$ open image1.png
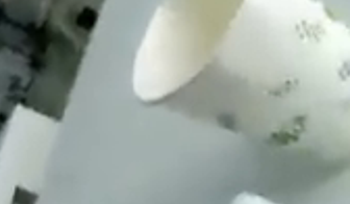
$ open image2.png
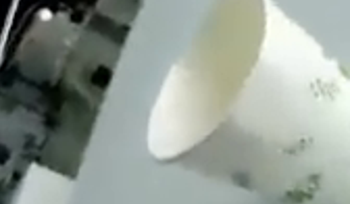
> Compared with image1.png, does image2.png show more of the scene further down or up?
up
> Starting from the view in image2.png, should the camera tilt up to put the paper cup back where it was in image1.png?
no
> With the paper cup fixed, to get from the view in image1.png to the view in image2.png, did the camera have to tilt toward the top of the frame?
yes
